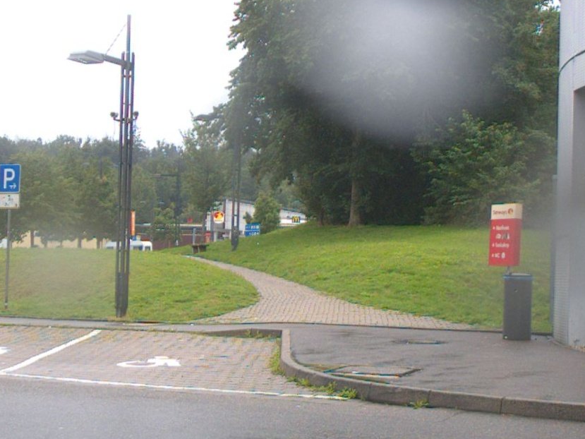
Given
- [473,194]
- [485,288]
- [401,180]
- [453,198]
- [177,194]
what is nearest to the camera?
[485,288]

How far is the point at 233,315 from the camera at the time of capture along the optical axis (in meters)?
22.9

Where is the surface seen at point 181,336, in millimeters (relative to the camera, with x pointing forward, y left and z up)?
(19109, 1884, -1877)

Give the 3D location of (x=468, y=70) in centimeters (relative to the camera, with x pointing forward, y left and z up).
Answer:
(5129, -777, 630)

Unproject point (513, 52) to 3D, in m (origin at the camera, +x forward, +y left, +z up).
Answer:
(43.61, -8.30, 5.98)

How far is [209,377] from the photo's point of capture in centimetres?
1385

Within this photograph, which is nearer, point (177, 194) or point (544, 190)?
point (544, 190)

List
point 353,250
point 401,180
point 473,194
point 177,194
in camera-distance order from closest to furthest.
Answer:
point 353,250 → point 473,194 → point 401,180 → point 177,194

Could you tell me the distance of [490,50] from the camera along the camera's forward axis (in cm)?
4554

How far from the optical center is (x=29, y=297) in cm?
2697

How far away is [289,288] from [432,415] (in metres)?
17.7

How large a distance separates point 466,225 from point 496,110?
15.5 ft

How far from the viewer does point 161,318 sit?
73.5 feet

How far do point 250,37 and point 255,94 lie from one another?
6.81 ft

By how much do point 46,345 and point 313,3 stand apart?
26.9 m

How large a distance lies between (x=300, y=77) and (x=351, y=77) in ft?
6.04

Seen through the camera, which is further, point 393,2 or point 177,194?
point 177,194

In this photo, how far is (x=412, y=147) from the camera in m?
50.3

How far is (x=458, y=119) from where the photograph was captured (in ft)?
146

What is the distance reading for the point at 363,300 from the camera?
24737mm

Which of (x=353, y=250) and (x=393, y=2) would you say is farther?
(x=393, y=2)

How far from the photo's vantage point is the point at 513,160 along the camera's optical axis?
45588 mm

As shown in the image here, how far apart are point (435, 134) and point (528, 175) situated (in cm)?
461
